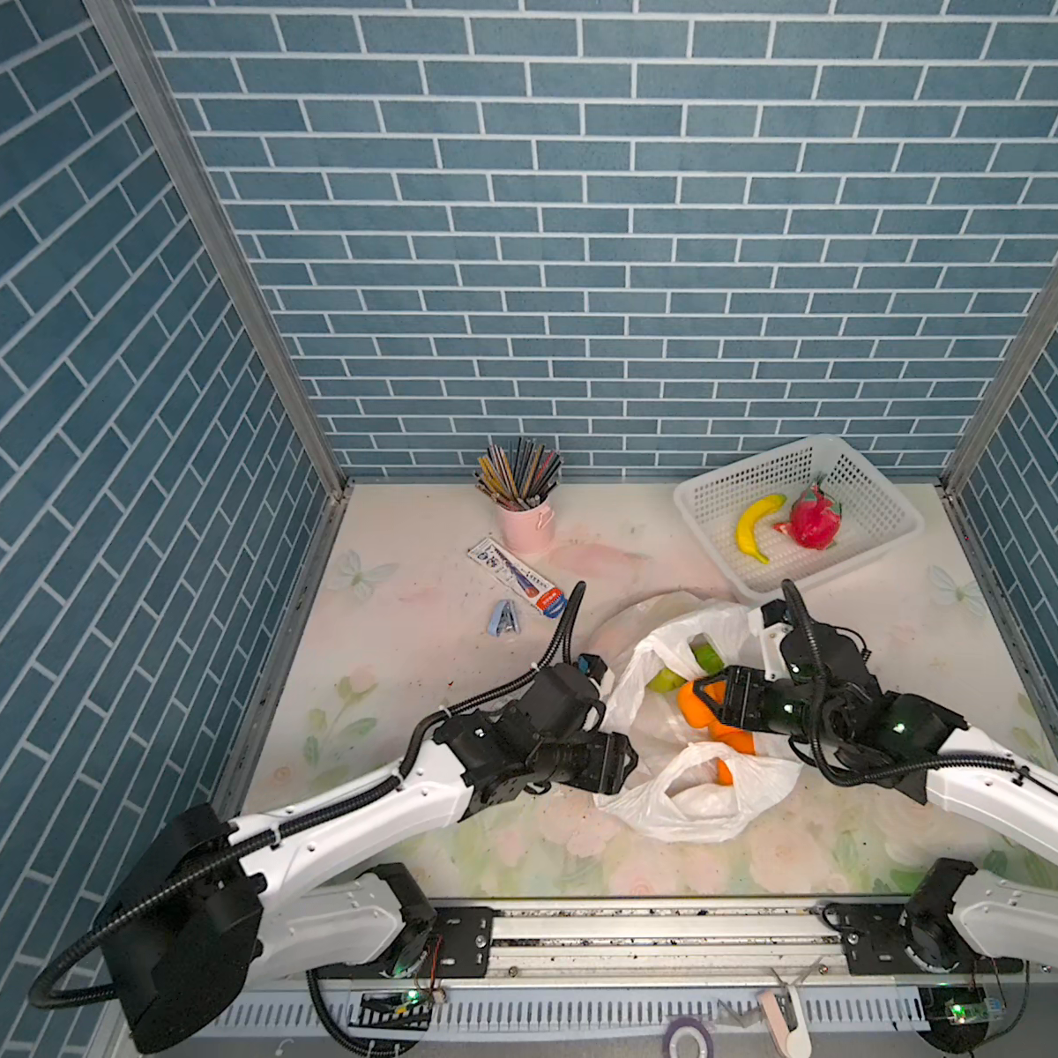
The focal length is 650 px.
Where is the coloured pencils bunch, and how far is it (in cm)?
(522, 473), 107.4 cm
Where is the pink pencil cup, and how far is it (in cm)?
(528, 532), 109.1 cm
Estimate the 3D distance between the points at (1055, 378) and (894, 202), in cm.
38.1
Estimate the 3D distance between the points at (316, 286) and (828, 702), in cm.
91.1
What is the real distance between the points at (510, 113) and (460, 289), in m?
0.253
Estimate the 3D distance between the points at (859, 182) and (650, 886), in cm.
94.1
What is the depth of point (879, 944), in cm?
74.9
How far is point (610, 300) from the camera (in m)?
0.986
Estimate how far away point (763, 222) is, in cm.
89.5
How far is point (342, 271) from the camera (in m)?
0.945
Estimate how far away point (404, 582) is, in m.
1.090
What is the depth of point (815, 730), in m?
0.625
